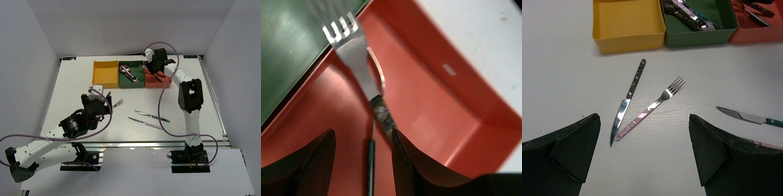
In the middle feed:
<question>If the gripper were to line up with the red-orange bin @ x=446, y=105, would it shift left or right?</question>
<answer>right</answer>
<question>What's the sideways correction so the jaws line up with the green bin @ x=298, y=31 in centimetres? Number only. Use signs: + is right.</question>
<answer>-6.2</answer>
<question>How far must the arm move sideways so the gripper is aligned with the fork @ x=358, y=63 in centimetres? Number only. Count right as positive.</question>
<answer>-0.5</answer>
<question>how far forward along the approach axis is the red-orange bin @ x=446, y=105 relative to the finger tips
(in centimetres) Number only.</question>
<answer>8.1</answer>
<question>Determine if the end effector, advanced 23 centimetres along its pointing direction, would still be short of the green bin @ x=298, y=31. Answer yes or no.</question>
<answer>No</answer>
